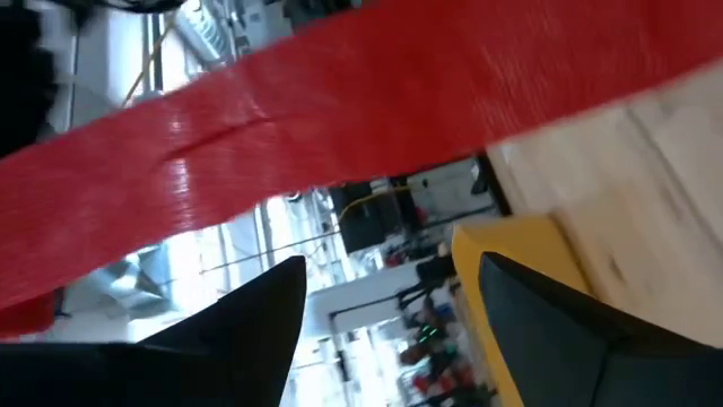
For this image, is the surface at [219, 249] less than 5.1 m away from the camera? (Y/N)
Y
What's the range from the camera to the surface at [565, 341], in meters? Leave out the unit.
0.07
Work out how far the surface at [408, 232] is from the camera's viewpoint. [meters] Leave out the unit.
2.82
